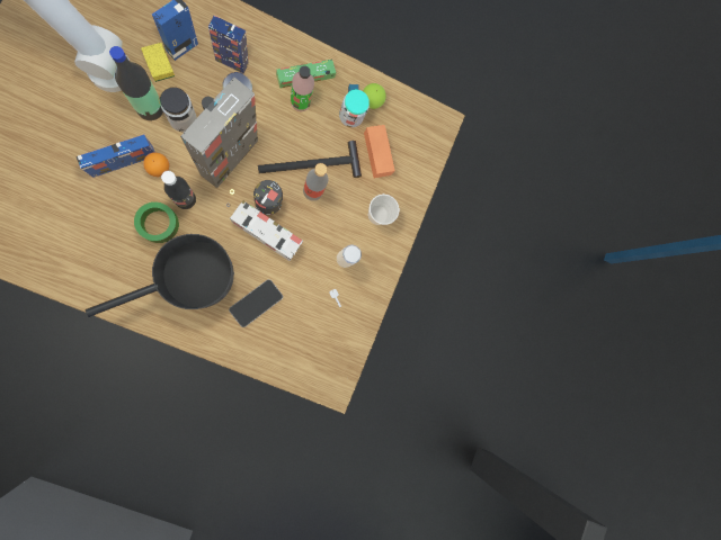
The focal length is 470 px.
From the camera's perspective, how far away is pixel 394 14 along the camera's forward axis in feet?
7.329

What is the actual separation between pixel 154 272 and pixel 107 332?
0.848 m

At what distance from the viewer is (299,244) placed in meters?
1.339

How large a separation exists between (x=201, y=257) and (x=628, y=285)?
2.057 metres

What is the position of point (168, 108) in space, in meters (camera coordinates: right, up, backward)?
(-0.504, 0.424, -1.237)

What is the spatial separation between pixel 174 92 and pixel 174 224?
34.7cm

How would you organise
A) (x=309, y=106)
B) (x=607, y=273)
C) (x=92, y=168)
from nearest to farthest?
(x=92, y=168)
(x=309, y=106)
(x=607, y=273)

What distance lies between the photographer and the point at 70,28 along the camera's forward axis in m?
1.096

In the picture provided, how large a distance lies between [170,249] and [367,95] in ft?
2.394

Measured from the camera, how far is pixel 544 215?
2.298 m

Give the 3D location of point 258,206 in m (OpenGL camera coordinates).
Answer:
(-0.286, 0.178, -1.322)

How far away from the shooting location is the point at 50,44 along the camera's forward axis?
52.01 inches

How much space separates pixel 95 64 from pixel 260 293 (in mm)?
726

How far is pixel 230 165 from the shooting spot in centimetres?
133.4

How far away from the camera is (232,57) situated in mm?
1347

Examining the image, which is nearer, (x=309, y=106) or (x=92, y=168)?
(x=92, y=168)

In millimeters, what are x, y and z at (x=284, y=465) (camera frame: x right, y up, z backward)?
(-319, -819, -1977)

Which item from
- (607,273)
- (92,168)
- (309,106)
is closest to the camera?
(92,168)

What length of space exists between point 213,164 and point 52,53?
0.610m

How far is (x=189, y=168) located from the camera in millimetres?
1366

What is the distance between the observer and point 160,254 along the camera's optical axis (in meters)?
1.244

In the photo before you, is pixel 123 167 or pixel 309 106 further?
pixel 309 106
